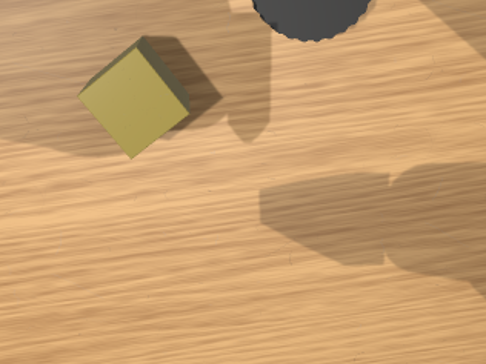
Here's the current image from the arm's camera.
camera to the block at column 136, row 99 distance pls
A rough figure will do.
11 in

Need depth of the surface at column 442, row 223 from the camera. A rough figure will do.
15 in

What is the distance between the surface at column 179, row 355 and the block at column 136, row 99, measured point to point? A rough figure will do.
7 in

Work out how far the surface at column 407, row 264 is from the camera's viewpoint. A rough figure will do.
15 in

